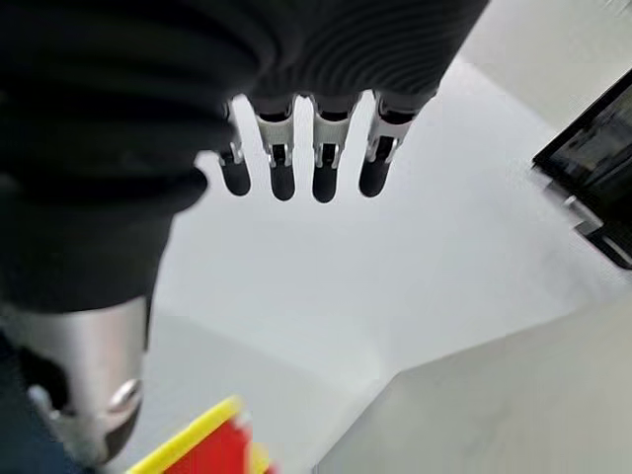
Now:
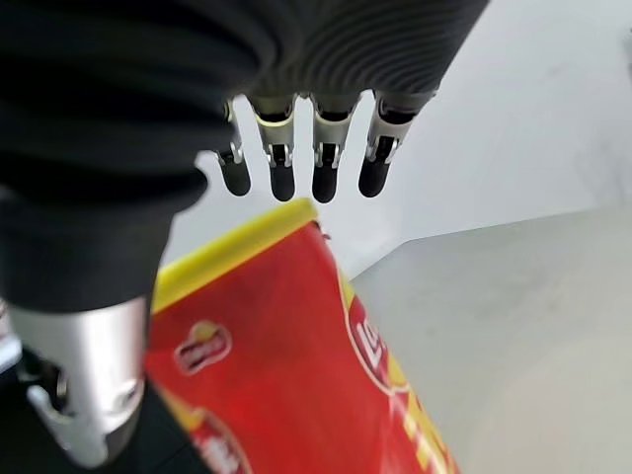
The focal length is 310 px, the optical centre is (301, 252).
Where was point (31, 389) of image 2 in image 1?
on the gripper
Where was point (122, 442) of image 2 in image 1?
on the gripper
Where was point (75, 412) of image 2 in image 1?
on the gripper
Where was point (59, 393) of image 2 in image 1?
on the gripper
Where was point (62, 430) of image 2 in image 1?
on the gripper
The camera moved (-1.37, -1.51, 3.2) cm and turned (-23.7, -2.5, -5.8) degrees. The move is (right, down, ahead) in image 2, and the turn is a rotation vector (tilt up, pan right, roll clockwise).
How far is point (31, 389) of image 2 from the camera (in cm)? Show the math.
In image 1: it moves with the camera, so can't triangulate
Estimated depth ≈ 6.6 cm
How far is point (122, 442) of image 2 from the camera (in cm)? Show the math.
In image 1: it moves with the camera, so can't triangulate
Estimated depth ≈ 8.1 cm
